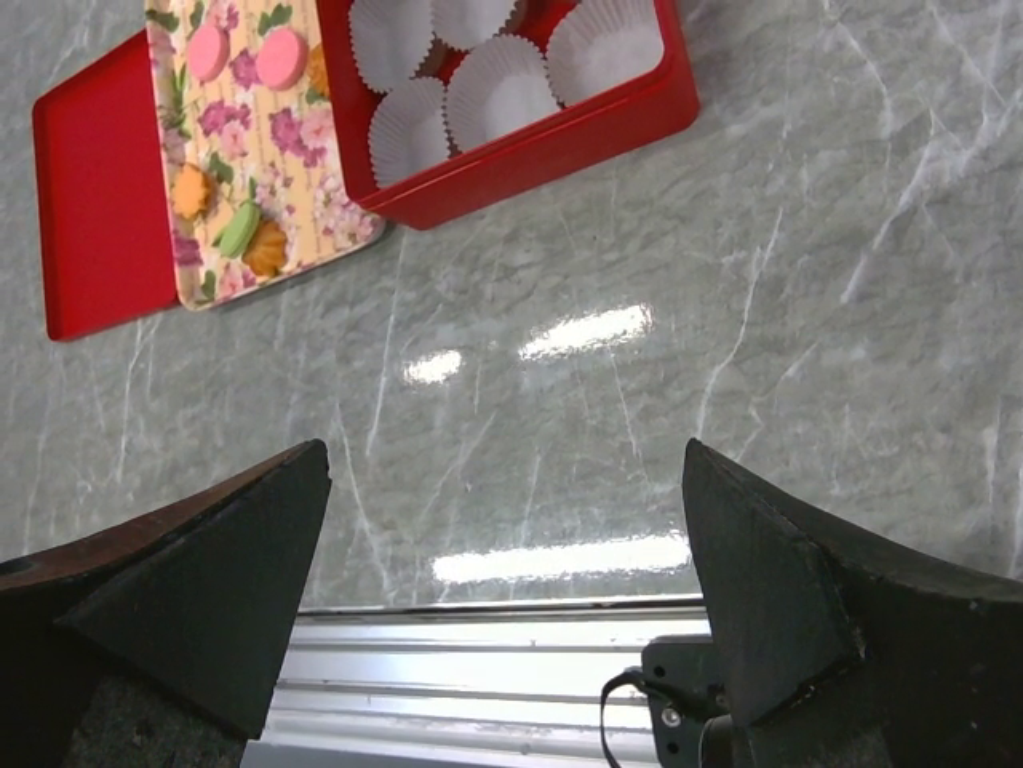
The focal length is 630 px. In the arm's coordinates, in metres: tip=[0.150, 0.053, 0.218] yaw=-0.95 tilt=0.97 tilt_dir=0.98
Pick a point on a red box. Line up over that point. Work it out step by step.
Red box: pixel (656, 104)
Where the gripper would land: (698, 417)
Gap right in the picture ≈ -0.013 m
Gap up in the picture ≈ 0.158 m
Picture right, in the arm's axes = (cos(yaw), sin(yaw)) = (cos(-0.95), sin(-0.95)) = (0.582, -0.813)
Picture up, in the arm's axes = (-sin(yaw), cos(yaw)) = (0.813, 0.582)
Move = gap right * picture right + gap up * picture up = -0.013 * (0.582, -0.813) + 0.158 * (0.813, 0.582) = (0.121, 0.103) m
Goal = tip + move = (0.150, 0.053) + (0.121, 0.103) = (0.271, 0.156) m
Length of the move = sqrt(0.121^2 + 0.103^2) = 0.159 m
Lined up before moving (within 0.02 m)? 0.159 >= 0.02, so no
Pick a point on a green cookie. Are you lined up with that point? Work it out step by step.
Green cookie: pixel (243, 224)
Where the gripper would land: (698, 417)
Gap right in the picture ≈ -0.322 m
Gap up in the picture ≈ 0.134 m
Picture right, in the arm's axes = (cos(yaw), sin(yaw)) = (cos(-0.95), sin(-0.95)) = (0.582, -0.813)
Picture up, in the arm's axes = (-sin(yaw), cos(yaw)) = (0.813, 0.582)
Move = gap right * picture right + gap up * picture up = -0.322 * (0.582, -0.813) + 0.134 * (0.813, 0.582) = (-0.078, 0.340) m
Goal = tip + move = (0.150, 0.053) + (-0.078, 0.340) = (0.072, 0.393) m
Length of the move = sqrt((-0.078)^2 + 0.340^2) = 0.349 m
Lined up (within 0.02 m)? 0.349 >= 0.02, so no
